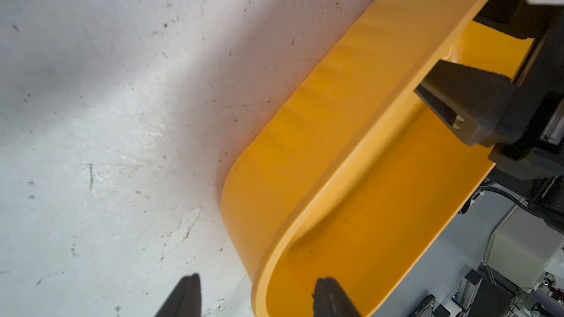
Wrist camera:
* **the yellow storage box at 354,177 along-axis distance ahead of gripper (m):** 0.144
* **left/right shift for the yellow storage box at 354,177 (m; use signs: + is right):** +0.079
